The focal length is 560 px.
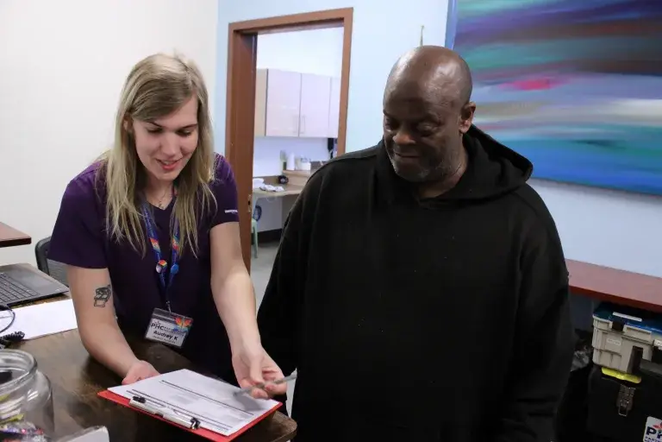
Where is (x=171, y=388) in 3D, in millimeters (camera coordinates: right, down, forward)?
(-310, 325, 1078)

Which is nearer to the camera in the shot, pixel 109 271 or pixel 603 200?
pixel 109 271

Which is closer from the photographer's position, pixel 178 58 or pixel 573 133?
pixel 178 58

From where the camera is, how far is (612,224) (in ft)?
7.82

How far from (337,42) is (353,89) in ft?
12.3

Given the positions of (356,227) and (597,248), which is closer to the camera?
(356,227)

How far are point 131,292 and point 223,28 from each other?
119 inches

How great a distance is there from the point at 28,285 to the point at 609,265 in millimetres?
2278

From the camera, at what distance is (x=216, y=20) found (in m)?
4.00

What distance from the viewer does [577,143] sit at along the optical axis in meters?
2.42

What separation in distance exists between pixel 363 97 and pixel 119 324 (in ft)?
6.90

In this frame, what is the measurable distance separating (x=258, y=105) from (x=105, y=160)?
14.3 feet

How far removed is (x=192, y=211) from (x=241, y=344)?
1.15 feet

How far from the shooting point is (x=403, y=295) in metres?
1.17

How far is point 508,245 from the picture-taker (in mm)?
1118

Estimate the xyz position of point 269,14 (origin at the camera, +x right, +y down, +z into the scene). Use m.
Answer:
(-0.40, -1.35, 3.63)

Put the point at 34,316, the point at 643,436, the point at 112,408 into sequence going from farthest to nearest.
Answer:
the point at 643,436, the point at 34,316, the point at 112,408

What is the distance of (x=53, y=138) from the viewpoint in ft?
11.5

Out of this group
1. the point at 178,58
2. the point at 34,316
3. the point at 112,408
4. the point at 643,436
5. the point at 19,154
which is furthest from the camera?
the point at 19,154

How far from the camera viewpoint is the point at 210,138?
1.38 meters

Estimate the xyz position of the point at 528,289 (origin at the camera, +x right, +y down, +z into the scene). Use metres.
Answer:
(0.39, 0.14, 1.10)

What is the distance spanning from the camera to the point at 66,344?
53.7 inches

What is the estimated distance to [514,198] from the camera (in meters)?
1.15
